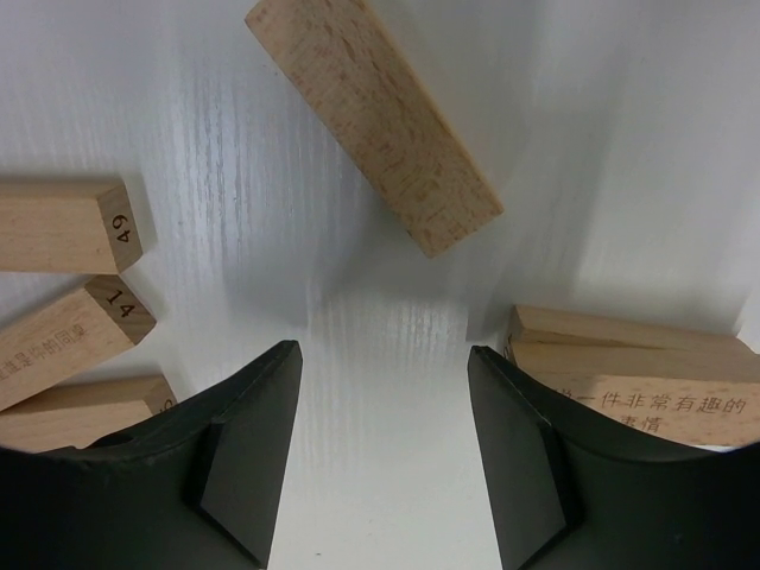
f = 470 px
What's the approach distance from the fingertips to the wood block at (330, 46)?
3.1 cm
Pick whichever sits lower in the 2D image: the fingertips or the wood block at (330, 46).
the fingertips
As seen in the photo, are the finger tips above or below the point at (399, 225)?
below
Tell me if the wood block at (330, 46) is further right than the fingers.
no
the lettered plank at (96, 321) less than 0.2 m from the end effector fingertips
yes
